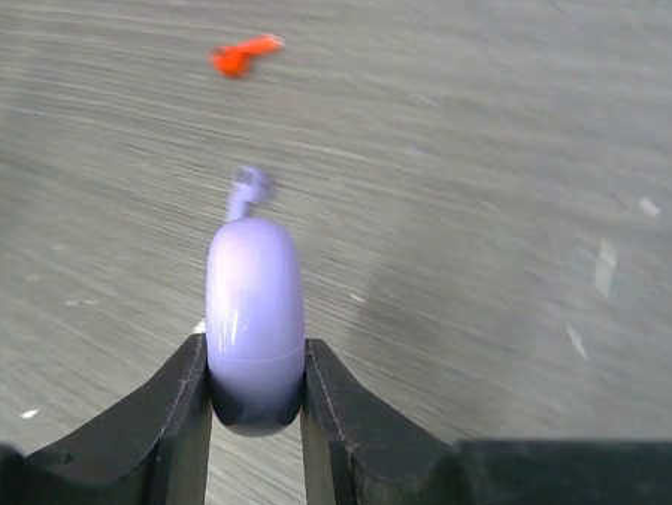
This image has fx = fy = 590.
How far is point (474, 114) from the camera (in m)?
0.228
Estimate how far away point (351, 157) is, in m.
0.247
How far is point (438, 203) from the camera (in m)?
0.225
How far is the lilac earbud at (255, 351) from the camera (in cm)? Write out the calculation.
True size ~ 4.5 cm
Edge pixels: (255, 218), (255, 435)
Size in pixels = 435 - 218 = 217 px
Distance = focal length * true size / size in pixels = 590 * 4.5 / 217 = 12.2 cm
